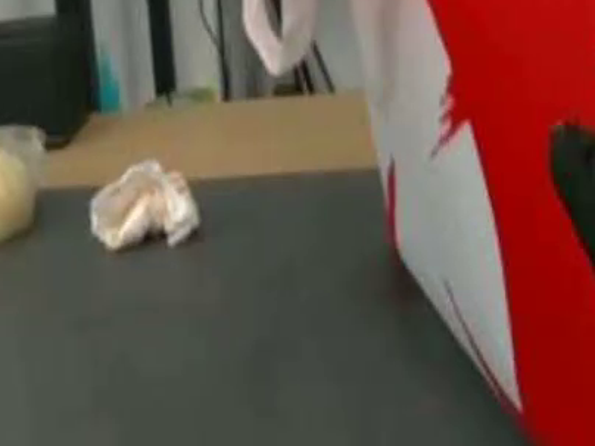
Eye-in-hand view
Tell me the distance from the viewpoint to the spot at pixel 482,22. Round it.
9 in.
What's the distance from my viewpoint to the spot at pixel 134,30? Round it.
58 in.
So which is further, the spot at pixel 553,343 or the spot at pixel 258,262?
The spot at pixel 258,262.
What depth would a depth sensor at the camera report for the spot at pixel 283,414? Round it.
13 in.
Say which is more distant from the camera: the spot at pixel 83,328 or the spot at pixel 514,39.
The spot at pixel 83,328.
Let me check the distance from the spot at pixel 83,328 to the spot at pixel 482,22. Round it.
11 in.
